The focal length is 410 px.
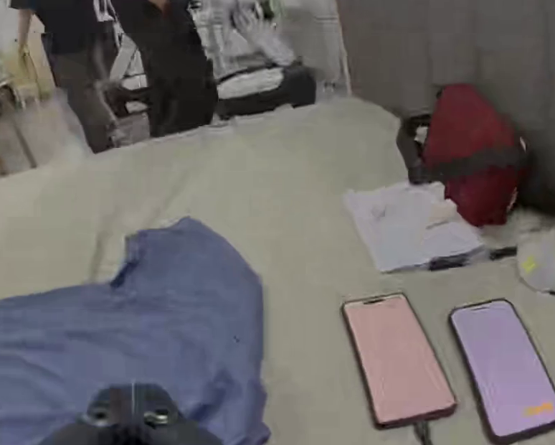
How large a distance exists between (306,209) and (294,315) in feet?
0.802

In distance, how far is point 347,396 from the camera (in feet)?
1.175

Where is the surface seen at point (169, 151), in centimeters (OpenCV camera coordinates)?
(-28.2, -19.1, 104.6)

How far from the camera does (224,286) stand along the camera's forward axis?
0.491 m

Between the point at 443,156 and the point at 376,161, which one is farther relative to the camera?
the point at 376,161

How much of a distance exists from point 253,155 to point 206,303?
515 mm

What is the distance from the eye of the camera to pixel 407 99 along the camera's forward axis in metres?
0.922

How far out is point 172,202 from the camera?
754 mm

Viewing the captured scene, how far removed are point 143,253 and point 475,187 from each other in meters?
0.483

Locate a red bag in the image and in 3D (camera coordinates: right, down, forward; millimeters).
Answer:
(477,153), at (288, -90, 541)

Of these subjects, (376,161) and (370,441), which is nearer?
(370,441)

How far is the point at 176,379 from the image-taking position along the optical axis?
37.2 cm

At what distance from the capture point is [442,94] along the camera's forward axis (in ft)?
2.197

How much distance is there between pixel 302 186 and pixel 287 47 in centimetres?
219.8

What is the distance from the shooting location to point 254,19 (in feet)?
8.217

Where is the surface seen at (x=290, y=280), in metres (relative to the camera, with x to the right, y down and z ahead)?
(0.018, 0.072, 0.514)

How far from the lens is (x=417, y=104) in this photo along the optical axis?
884 millimetres

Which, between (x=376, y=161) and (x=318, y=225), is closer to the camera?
(x=318, y=225)
